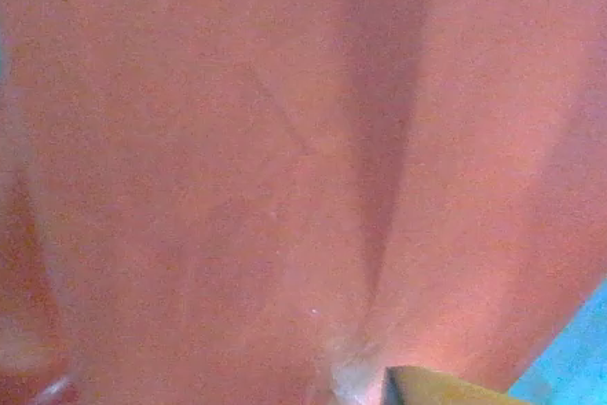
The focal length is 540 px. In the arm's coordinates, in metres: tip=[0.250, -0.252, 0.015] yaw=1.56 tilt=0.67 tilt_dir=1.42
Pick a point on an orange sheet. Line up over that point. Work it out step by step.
Orange sheet: pixel (333, 120)
Where the gripper would land: (277, 330)
Gap right in the picture ≈ 0.016 m
Gap up in the picture ≈ 0.036 m
Picture right, in the arm's axes = (cos(yaw), sin(yaw)) = (cos(1.56), sin(1.56)) = (0.011, 1.000)
Picture up, in the arm's axes = (-sin(yaw), cos(yaw)) = (-1.000, 0.011)
Move = gap right * picture right + gap up * picture up = 0.016 * (0.011, 1.000) + 0.036 * (-1.000, 0.011) = (-0.036, 0.016) m
Target = tip + move = (0.250, -0.252) + (-0.036, 0.016) = (0.214, -0.236) m
Distance to move = sqrt((-0.036)^2 + 0.016^2) = 0.039 m
Lined up already (within 0.02 m)? 0.039 >= 0.02, so no
